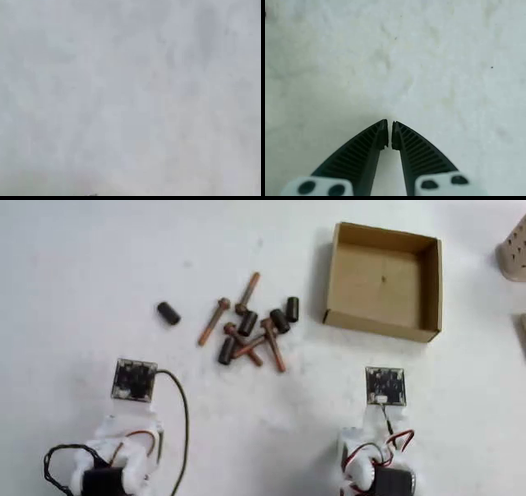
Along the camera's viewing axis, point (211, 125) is 15.1 centimetres out.
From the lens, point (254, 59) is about 15.6 centimetres away.
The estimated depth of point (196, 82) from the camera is 15.5 centimetres.
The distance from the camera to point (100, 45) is 16.1 centimetres.
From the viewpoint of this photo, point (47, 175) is 14.8 centimetres away.
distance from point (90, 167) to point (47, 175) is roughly 1.6 centimetres
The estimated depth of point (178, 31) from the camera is 16.1 centimetres.
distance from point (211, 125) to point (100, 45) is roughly 5.2 centimetres
